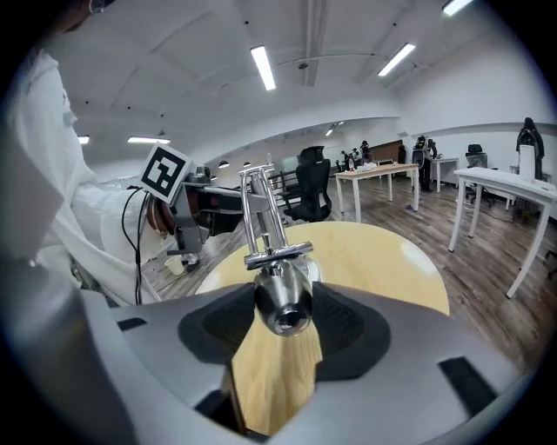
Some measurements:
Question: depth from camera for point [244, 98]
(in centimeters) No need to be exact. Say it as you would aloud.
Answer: three hundred eight centimetres

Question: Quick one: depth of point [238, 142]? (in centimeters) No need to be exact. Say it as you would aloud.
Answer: three hundred seventy-three centimetres

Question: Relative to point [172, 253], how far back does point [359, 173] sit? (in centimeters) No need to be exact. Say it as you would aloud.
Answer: one hundred thirty-five centimetres

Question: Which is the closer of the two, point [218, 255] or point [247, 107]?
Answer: point [218, 255]

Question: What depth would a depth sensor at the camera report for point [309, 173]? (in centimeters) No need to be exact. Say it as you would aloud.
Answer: one hundred thirty-two centimetres

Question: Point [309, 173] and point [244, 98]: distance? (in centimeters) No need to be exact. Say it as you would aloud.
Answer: three hundred eighty-eight centimetres

